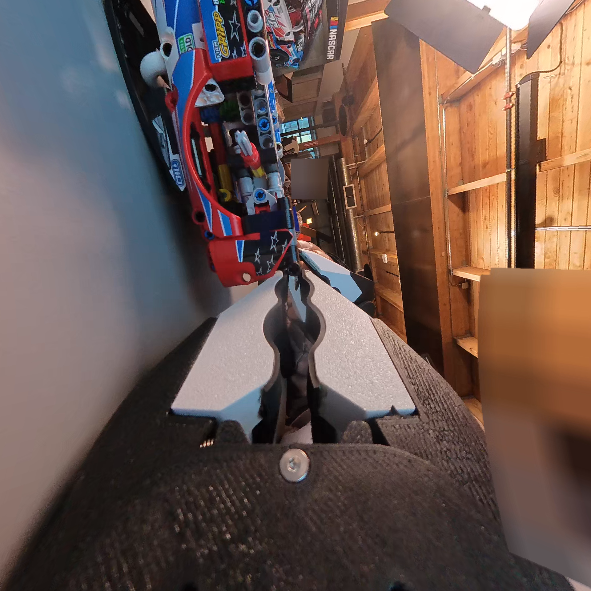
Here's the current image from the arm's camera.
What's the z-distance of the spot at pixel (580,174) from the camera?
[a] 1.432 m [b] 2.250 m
[b]
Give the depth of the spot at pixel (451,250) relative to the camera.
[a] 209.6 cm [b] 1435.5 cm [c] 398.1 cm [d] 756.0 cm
[c]
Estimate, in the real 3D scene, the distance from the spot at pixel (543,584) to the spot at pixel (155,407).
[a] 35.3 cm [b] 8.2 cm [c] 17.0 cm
[b]
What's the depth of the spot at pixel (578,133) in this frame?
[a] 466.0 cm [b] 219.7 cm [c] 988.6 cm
[b]
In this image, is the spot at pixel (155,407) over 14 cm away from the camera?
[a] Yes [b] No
[b]
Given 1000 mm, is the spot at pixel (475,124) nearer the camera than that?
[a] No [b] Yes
[a]
